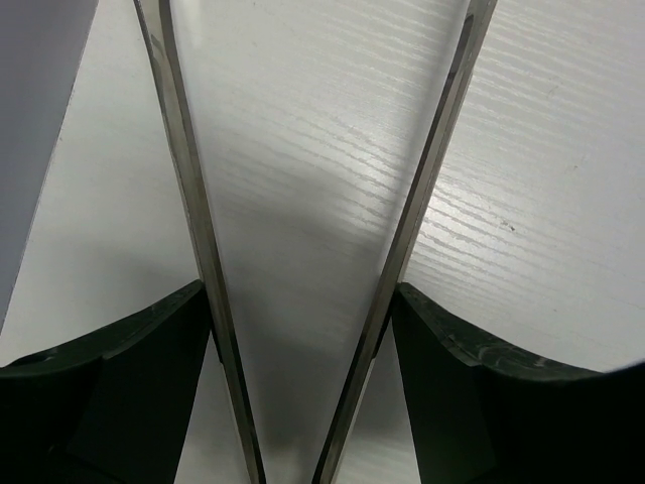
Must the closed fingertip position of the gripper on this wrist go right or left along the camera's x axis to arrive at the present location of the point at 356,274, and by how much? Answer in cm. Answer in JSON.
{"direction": "right", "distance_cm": 2.1}

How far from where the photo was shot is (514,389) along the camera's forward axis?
5.6 centimetres

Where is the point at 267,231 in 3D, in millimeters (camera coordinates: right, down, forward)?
(-18, -5, 148)

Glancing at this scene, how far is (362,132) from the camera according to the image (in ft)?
0.473

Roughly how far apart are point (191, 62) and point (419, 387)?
0.436ft

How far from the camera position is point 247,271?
15.0cm

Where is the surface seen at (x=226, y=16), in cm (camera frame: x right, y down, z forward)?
(-3.2, -8.2, 14.1)

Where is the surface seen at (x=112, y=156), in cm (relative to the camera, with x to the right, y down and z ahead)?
(-7.5, -3.3, 14.6)

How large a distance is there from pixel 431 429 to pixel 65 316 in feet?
0.456

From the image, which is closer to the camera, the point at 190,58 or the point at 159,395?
the point at 159,395

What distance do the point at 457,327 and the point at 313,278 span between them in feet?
0.208

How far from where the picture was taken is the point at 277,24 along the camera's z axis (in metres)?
0.141

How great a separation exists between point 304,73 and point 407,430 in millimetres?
142

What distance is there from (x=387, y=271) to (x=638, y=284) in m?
0.097

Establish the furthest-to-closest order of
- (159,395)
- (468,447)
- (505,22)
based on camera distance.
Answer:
(505,22), (159,395), (468,447)

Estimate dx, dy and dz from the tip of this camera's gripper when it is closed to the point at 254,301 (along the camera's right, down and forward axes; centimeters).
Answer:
(-1.8, 0.5, 0.1)

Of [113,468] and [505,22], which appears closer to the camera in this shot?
[113,468]

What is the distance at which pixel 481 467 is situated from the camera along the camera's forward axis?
2.82 inches

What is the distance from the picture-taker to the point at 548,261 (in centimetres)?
14.9

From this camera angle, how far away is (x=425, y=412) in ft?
0.339

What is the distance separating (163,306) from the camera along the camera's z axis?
115 millimetres

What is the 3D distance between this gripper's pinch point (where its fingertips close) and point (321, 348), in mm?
24

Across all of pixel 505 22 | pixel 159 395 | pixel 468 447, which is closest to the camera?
pixel 468 447

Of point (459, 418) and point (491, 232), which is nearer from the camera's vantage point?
point (459, 418)

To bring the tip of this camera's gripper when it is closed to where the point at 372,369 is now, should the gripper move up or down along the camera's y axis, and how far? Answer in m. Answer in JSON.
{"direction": "down", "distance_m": 0.031}

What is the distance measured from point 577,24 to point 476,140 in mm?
54

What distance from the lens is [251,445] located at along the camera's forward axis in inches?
6.16
